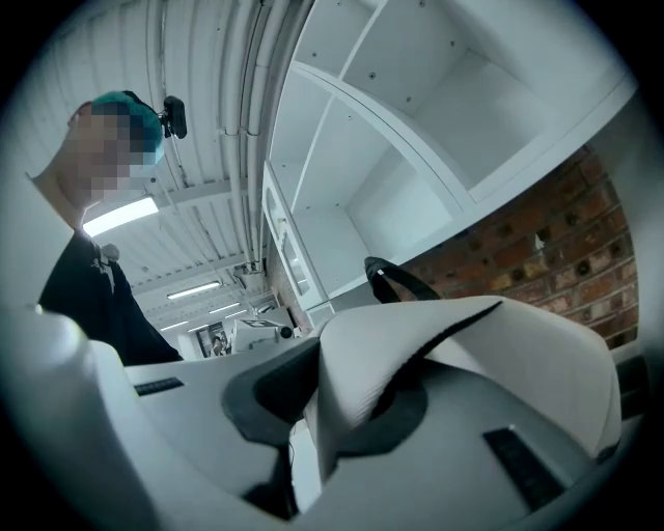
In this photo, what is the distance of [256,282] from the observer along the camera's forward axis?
137.77 inches

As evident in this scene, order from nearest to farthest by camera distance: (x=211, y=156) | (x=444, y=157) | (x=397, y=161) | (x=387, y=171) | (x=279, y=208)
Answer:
(x=444, y=157), (x=397, y=161), (x=387, y=171), (x=279, y=208), (x=211, y=156)

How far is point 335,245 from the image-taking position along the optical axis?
552 millimetres

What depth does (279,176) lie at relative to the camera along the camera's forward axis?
1.945 feet

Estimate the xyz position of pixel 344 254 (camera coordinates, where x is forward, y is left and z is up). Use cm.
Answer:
(55.3, -5.2, 2.9)

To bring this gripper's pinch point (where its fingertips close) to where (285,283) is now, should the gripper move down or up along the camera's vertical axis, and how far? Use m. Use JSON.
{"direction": "down", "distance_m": 0.272}

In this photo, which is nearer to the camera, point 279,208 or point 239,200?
point 279,208

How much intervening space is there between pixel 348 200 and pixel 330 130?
1.073ft

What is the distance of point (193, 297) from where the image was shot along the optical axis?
307.1cm

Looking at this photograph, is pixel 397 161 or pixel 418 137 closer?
pixel 418 137

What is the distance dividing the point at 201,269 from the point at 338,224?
136.19 inches

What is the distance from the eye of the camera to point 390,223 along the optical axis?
480 mm

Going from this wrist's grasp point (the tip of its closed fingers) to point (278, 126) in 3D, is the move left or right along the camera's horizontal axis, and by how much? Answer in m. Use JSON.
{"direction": "left", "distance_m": 0.187}

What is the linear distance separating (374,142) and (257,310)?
3370mm

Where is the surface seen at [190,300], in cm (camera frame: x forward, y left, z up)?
(301.6, 338.6, -91.2)

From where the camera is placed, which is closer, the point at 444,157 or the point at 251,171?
the point at 444,157

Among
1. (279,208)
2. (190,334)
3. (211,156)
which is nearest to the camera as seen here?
(279,208)

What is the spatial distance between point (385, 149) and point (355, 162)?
0.104 meters

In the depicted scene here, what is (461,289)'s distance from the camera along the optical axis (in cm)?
39.1

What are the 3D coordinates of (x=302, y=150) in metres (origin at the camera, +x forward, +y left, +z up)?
(0.617, 0.125, 0.505)

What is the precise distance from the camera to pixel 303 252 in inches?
19.60

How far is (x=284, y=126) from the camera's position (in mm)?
475

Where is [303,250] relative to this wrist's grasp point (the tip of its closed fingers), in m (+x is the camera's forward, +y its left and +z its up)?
(0.394, 0.079, 0.092)

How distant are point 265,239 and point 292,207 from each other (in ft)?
7.162

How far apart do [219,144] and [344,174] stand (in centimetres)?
155.6

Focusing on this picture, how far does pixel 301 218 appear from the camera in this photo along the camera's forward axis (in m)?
0.538

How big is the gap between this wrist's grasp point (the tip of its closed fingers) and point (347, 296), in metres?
0.390
